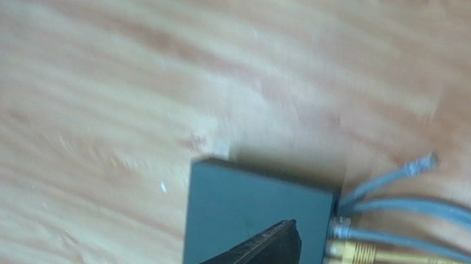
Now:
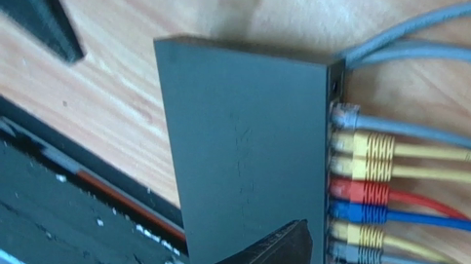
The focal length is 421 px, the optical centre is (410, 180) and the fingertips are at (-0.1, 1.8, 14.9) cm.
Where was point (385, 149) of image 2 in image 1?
[368, 254]
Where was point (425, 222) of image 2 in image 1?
out of view
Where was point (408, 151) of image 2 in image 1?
[385, 256]
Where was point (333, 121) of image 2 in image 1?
[330, 231]
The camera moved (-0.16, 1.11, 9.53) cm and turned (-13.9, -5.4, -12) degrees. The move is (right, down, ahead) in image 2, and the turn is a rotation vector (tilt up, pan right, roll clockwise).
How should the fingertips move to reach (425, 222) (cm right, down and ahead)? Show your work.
Match in image 1: out of view, so can't triangulate
Estimated depth ≈ 25.3 cm
Right of the camera = (x − centre x) × depth / focal length = (425 − 410) × 25.3 / 421 = 0.9 cm
Down from the camera = (y − centre y) × depth / focal length = (222 − 180) × 25.3 / 421 = 2.5 cm
Offset = (right, down, depth) − fingertips = (0.9, 2.5, 25.3) − (-0.1, 1.8, 14.9) = (1.0, 0.7, 10.4) cm
Between the fingers? no
